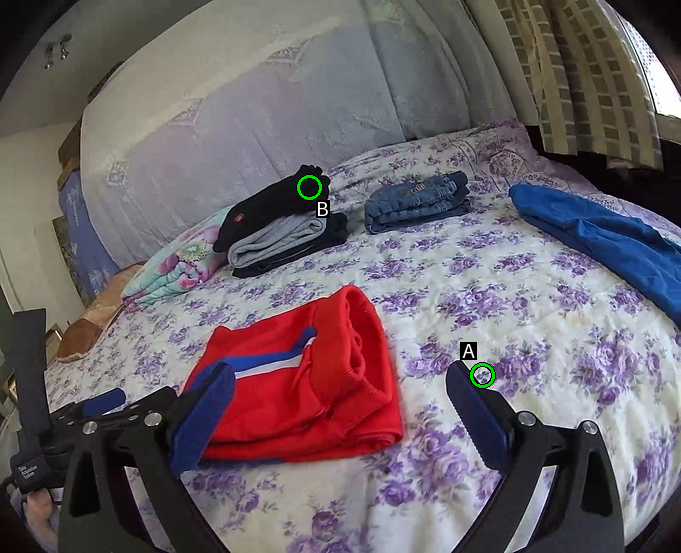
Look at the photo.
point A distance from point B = 18.9 inches.
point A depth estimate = 6.9 inches.
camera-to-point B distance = 20.4 inches.
